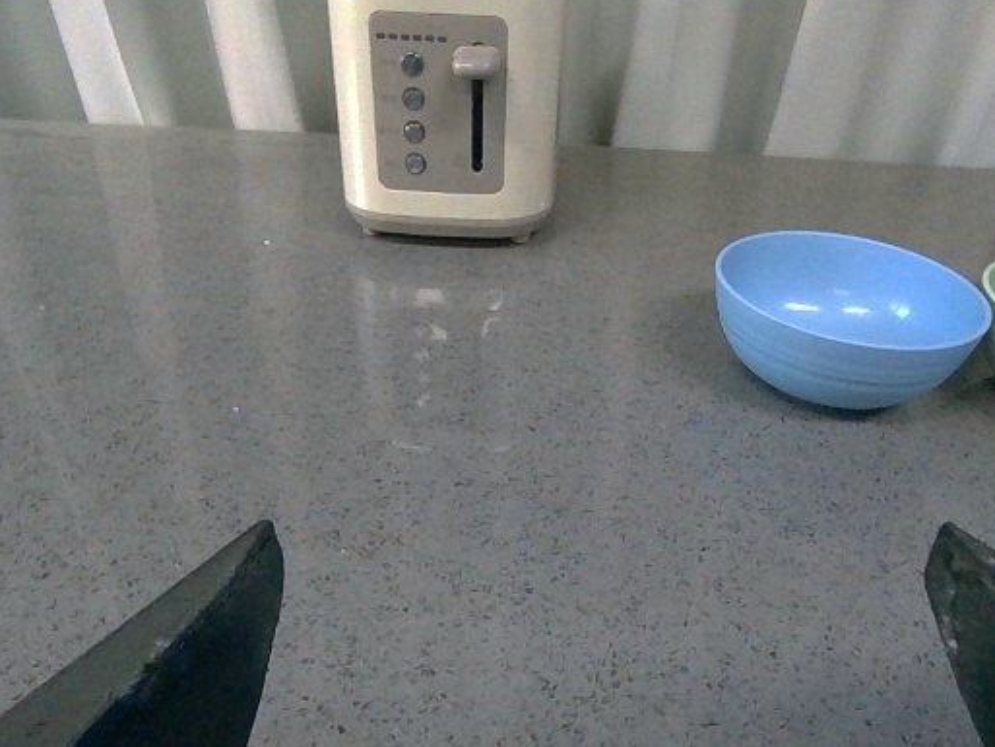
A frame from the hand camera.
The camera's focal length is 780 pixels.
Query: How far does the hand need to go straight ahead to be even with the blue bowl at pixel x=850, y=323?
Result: 12.8 in
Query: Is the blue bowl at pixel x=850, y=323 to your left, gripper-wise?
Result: no
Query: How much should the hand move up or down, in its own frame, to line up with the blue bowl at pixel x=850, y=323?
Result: down 4.7 in
